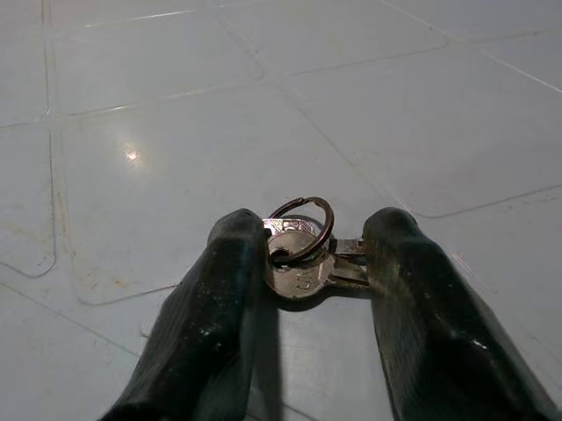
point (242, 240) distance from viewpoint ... 8.5 cm
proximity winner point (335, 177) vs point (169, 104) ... Point (335, 177)
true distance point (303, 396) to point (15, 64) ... 24.6 cm
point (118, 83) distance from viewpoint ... 19.4 cm
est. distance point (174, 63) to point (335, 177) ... 13.2 cm
